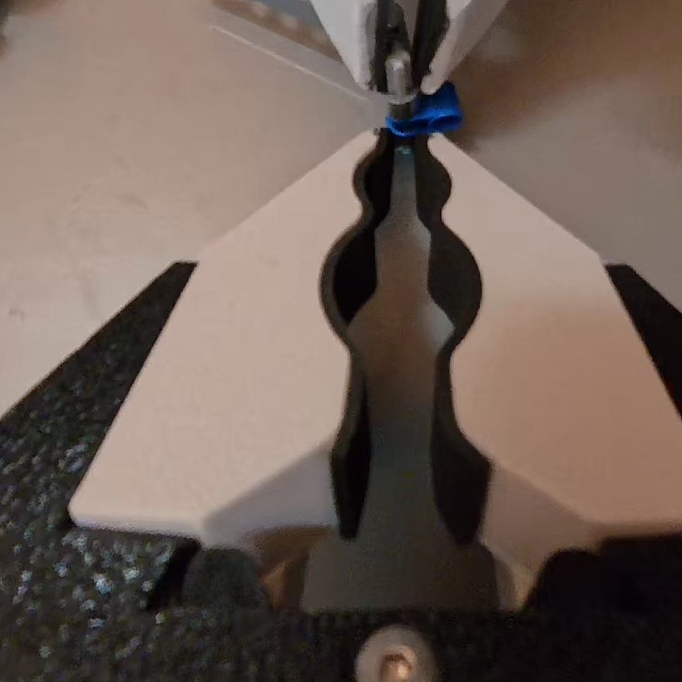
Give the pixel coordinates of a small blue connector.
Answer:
(423,109)

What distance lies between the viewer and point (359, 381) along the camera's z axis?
81 millimetres

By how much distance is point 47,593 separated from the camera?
0.219 feet

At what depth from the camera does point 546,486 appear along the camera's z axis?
70 mm

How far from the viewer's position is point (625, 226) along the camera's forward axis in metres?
0.143
